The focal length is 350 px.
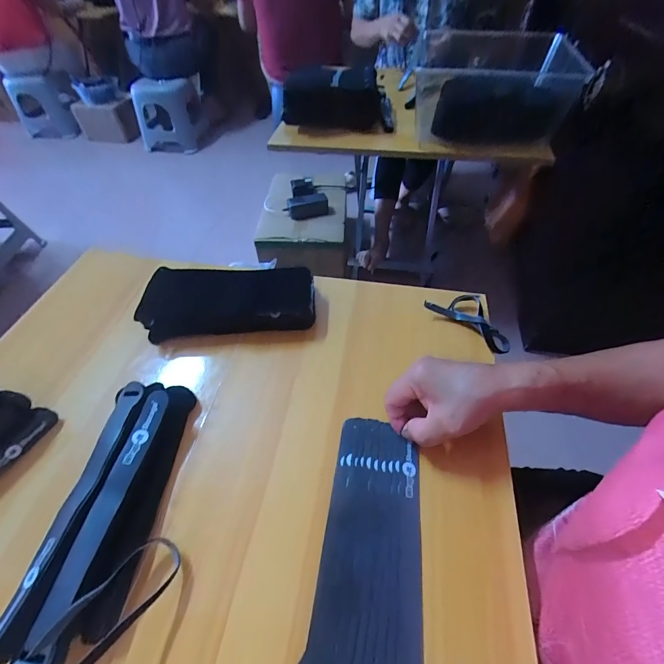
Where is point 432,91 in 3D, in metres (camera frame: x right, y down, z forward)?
(0.248, -0.594, 0.860)

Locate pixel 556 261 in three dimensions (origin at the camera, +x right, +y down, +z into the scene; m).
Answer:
(0.633, -0.200, 0.981)

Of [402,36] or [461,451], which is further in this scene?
[402,36]

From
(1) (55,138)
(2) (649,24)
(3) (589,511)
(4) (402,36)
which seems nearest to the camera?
(3) (589,511)

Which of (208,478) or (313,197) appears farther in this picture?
(313,197)

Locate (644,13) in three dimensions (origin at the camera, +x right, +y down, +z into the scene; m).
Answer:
(0.643, -0.656, 0.714)

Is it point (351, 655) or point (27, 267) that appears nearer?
point (351, 655)

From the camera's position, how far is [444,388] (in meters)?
0.296

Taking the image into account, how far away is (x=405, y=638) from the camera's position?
0.246 meters

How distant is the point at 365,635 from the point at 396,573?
1.77 inches

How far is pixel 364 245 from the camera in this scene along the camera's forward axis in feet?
4.930

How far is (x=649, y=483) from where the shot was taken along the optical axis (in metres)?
0.194

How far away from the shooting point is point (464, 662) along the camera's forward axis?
276mm

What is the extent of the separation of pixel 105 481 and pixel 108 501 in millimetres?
16

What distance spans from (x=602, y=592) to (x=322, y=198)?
1.145m

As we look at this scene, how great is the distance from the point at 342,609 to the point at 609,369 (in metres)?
0.300

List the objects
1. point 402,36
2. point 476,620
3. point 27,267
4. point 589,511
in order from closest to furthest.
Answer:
point 589,511 < point 476,620 < point 402,36 < point 27,267

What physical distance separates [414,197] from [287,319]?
127.6 centimetres

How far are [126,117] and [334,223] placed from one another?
64.25 inches

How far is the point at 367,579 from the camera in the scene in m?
0.270

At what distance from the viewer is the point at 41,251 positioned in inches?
54.52

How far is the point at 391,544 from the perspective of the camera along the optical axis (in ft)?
0.928

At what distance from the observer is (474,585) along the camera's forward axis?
30.2 cm
